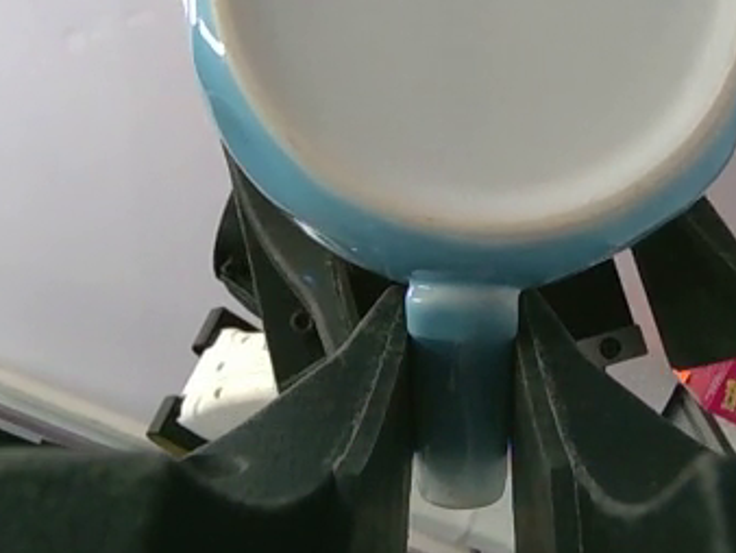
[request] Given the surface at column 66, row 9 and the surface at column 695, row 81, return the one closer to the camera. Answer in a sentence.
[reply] The surface at column 695, row 81 is closer to the camera.
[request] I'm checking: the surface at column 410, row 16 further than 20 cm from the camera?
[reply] Nope.
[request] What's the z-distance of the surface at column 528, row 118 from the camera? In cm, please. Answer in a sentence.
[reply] The camera is 10 cm from the surface at column 528, row 118.
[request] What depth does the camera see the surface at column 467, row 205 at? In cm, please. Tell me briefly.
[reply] About 10 cm from the camera.
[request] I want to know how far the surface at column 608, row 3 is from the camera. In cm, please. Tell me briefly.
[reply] 10 cm.
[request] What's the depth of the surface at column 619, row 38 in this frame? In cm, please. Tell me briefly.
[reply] 10 cm or so.
